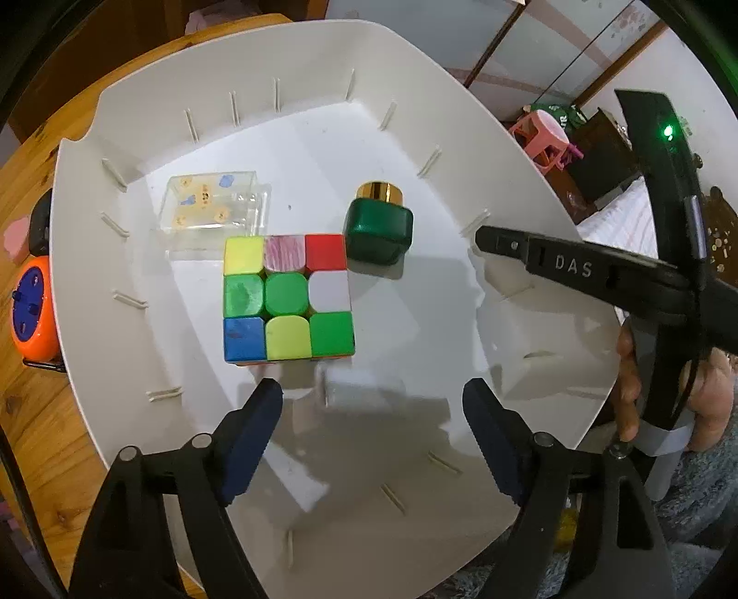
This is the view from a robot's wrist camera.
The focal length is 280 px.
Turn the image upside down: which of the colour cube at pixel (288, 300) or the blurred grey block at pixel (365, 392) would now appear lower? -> the colour cube
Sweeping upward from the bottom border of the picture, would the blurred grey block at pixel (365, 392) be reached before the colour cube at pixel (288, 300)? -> yes
